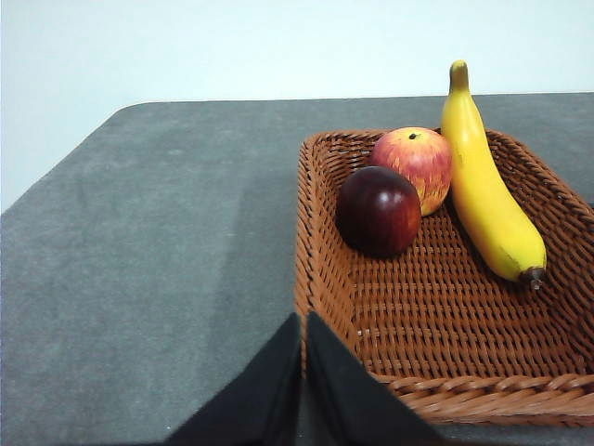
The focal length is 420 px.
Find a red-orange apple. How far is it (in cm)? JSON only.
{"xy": [415, 152], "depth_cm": 33.3}
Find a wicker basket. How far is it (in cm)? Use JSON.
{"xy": [471, 346], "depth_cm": 25.6}
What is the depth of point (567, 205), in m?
0.293
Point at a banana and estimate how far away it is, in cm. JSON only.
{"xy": [506, 239], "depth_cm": 28.5}
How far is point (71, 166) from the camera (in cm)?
48.8
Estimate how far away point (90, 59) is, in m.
0.653
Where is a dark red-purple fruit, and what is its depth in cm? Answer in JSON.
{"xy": [378, 206], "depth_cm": 29.4}
